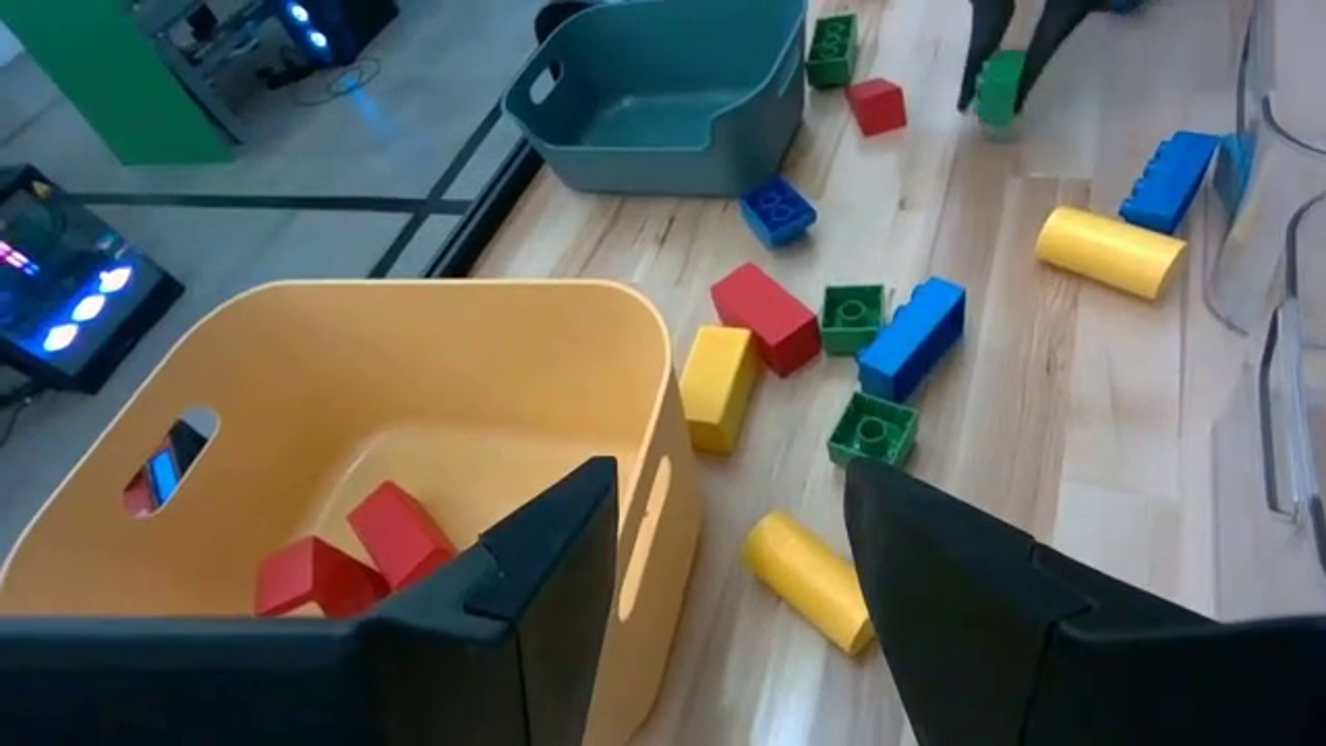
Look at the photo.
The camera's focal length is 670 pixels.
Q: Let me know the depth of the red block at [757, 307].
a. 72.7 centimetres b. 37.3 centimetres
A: b
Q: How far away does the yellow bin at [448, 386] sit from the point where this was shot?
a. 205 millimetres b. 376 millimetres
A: b
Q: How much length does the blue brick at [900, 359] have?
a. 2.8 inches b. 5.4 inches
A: a
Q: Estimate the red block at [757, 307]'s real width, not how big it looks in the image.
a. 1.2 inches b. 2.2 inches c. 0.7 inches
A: a
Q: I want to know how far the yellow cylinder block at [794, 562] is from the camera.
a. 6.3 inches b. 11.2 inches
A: b
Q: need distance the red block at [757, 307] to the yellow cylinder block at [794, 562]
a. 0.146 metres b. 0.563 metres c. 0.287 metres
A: a
